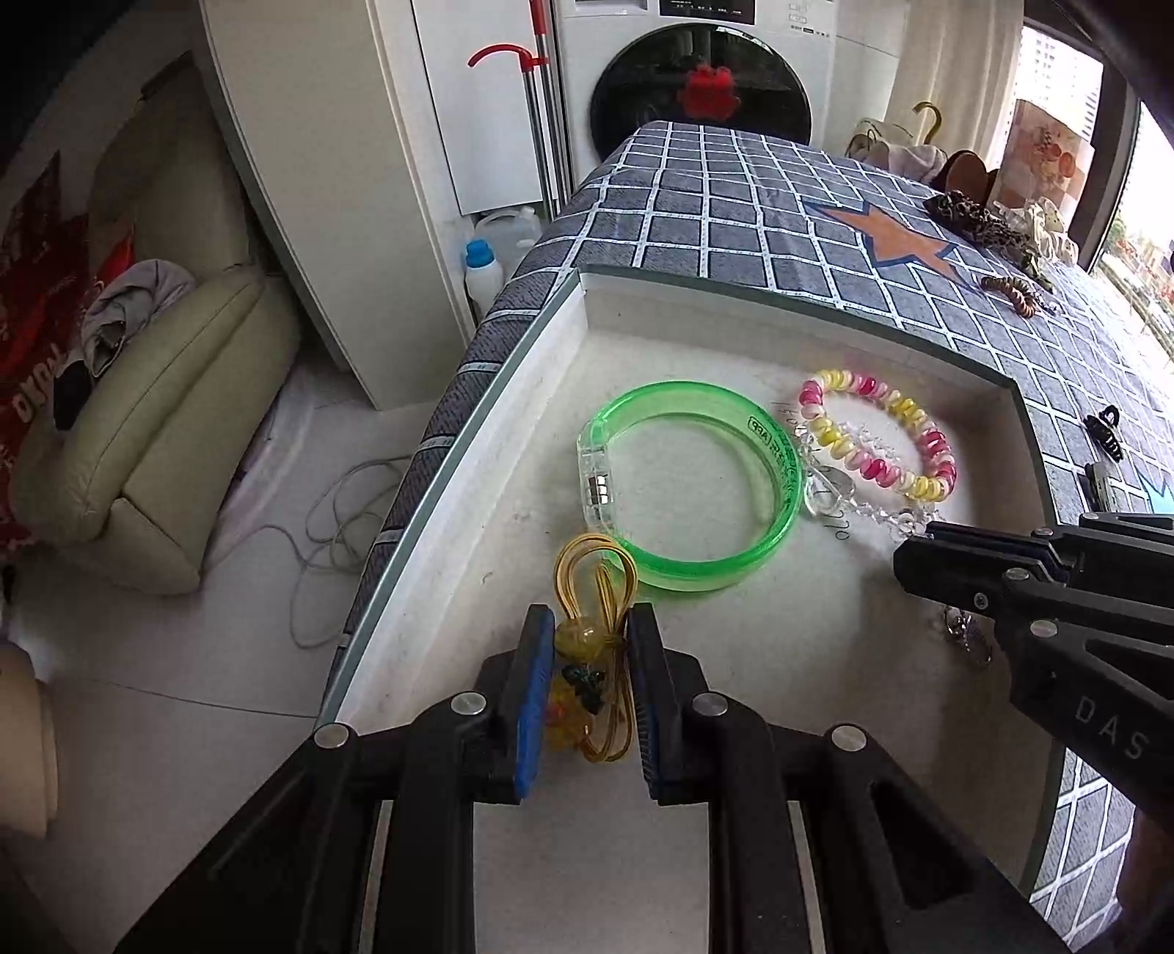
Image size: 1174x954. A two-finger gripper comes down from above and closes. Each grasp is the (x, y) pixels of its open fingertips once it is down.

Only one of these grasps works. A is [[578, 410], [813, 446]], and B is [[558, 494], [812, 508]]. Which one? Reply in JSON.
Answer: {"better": "B", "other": "slips"}

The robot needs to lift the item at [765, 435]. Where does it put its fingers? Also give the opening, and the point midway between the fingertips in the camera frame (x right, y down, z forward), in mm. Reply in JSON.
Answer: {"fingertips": [[559, 459], [813, 510]], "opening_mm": 90, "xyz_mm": [32, -6, 150]}

